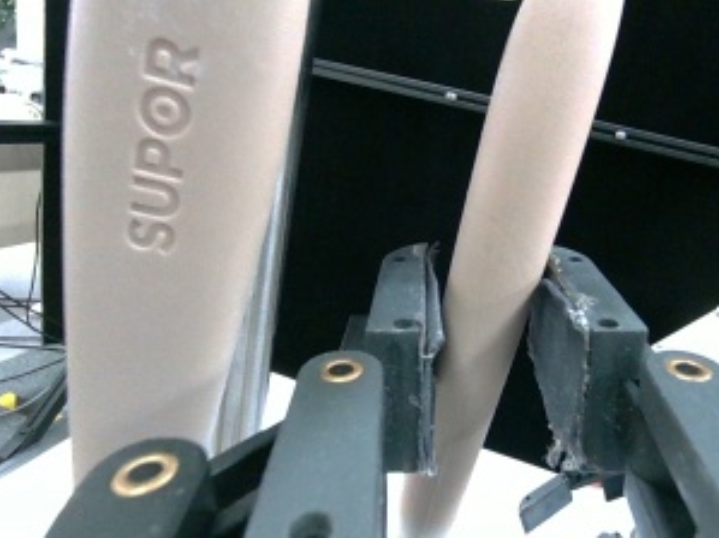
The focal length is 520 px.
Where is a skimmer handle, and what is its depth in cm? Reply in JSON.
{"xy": [508, 202], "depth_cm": 8.6}
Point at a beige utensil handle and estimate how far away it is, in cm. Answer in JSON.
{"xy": [171, 202], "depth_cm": 5.2}
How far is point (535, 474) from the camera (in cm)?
56.0
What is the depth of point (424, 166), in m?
1.218
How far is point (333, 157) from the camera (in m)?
1.262
